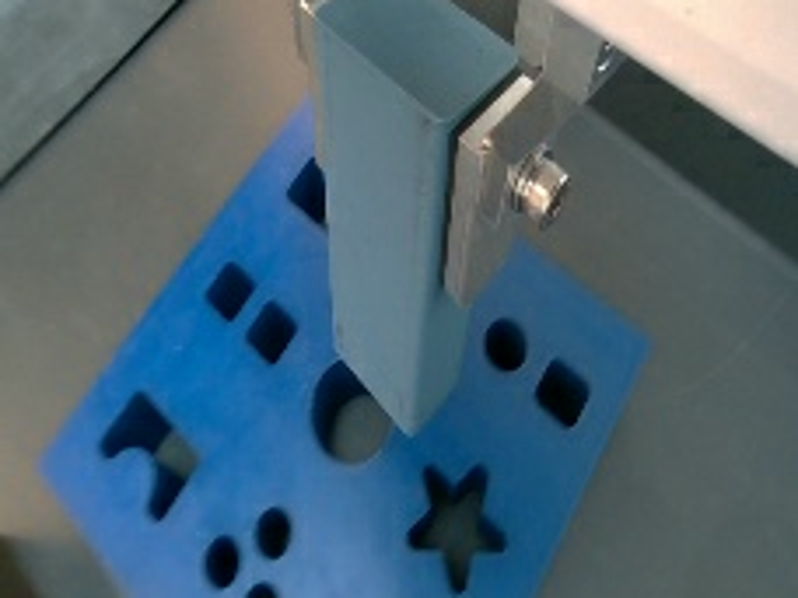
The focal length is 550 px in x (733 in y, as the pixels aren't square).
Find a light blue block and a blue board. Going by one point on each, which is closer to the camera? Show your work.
Light blue block: at (400, 68), depth ~ 11.3 cm
Blue board: at (201, 466), depth ~ 27.6 cm
Comparison: 11.3 < 27.6
Answer: light blue block
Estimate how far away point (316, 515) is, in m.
0.262
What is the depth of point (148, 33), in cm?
44.6
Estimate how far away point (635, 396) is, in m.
0.316
